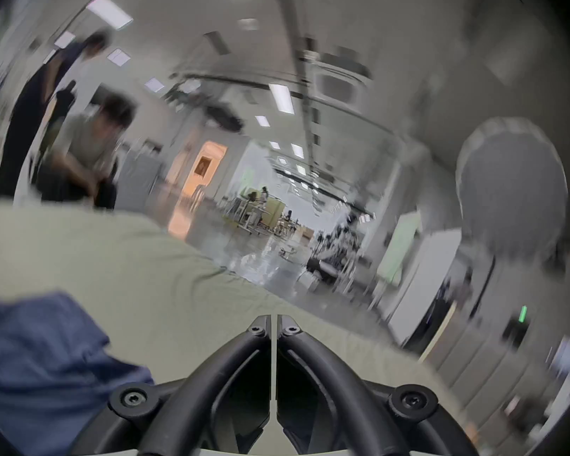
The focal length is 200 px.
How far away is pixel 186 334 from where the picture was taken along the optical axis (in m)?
0.38

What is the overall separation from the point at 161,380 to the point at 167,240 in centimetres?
61.1

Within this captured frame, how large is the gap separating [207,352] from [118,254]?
36.6cm

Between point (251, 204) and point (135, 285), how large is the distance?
5.03 metres

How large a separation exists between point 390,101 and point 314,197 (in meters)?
3.49

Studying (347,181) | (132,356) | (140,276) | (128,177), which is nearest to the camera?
(132,356)

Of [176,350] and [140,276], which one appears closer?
[176,350]

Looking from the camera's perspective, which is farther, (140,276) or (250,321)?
(250,321)

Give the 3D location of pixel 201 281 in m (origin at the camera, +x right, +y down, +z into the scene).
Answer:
(-0.291, 0.187, 0.644)

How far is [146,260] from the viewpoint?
51.8cm

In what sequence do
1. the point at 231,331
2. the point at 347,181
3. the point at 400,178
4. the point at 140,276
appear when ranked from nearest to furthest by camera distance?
the point at 140,276 < the point at 231,331 < the point at 400,178 < the point at 347,181

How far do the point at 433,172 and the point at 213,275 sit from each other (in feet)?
16.00

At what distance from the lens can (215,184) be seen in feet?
16.50

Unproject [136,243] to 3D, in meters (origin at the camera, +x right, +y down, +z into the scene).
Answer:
(-0.496, 0.050, 0.551)

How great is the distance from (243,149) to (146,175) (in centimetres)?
342.2

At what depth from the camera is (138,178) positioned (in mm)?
2014

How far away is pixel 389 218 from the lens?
3965 millimetres

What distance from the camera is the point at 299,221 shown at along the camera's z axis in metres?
5.70

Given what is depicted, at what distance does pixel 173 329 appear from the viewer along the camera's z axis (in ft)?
1.22

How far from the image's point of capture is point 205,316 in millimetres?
492

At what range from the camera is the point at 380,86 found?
230.2cm

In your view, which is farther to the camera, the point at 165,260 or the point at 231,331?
the point at 165,260

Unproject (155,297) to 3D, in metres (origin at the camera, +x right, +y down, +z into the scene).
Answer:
(-0.325, 0.176, 0.416)
